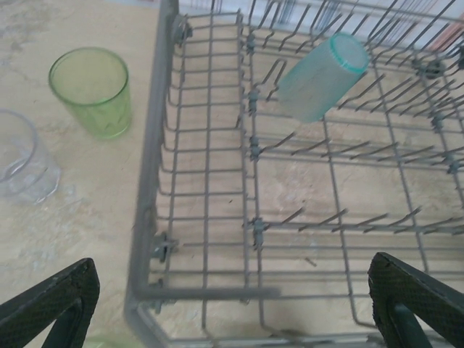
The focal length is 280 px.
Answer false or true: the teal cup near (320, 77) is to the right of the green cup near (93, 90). true
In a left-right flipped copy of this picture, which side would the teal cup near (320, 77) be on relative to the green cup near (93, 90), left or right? left
